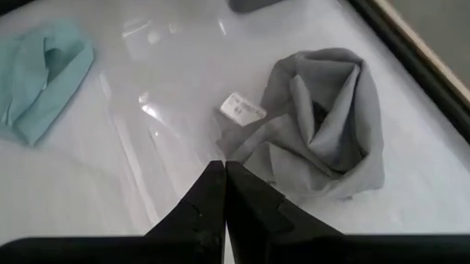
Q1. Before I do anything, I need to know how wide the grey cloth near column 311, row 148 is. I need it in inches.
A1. Roughly 6.3 inches.

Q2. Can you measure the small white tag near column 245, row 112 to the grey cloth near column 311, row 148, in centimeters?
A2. Around 10.7 centimeters, point to point.

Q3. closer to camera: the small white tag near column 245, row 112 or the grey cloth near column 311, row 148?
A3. Should be the grey cloth.

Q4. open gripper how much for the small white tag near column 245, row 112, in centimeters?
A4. Close to 4.5 centimeters.

